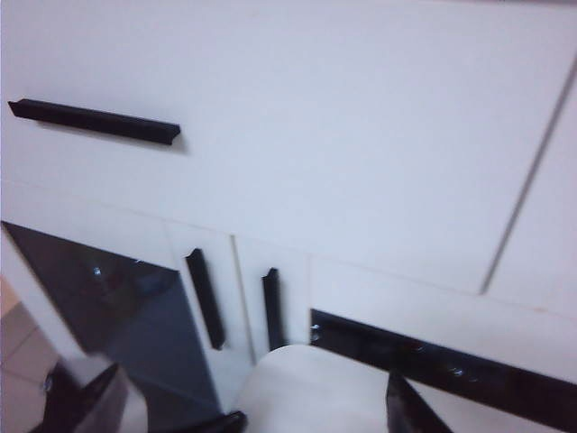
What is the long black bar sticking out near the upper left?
It looks like a black handle on a white cabinet front.
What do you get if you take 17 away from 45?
28
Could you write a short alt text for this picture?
A tilted, slightly blurry view of white cabinet fronts with black handles.
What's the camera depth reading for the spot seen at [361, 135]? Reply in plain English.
9.7 inches.
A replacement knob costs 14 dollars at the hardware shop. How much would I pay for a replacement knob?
14 dollars
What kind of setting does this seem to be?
Indoors, in front of white cabinets
